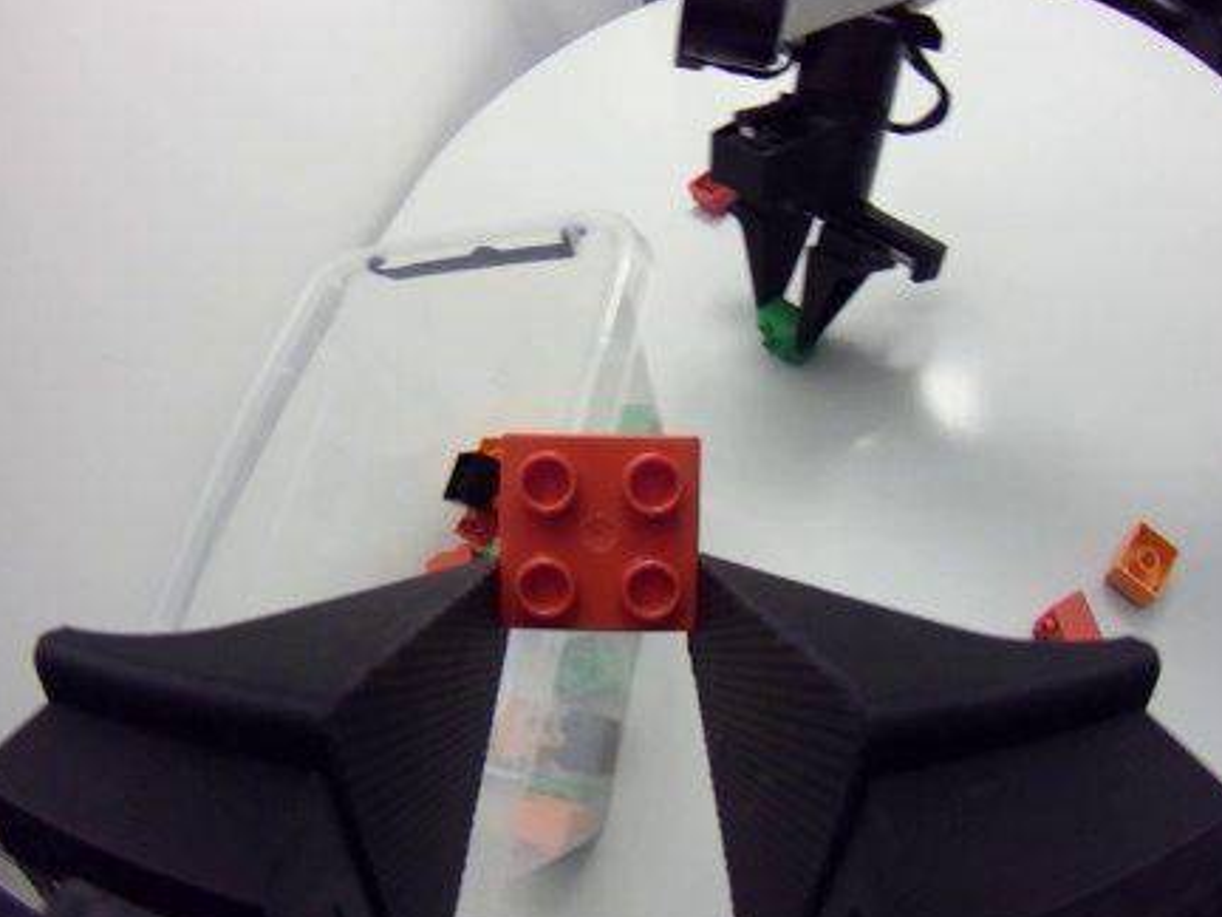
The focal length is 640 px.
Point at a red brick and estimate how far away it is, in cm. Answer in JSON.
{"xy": [601, 530], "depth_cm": 10.0}
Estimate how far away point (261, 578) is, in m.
0.272
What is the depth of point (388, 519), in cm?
34.6
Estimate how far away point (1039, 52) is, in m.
0.483
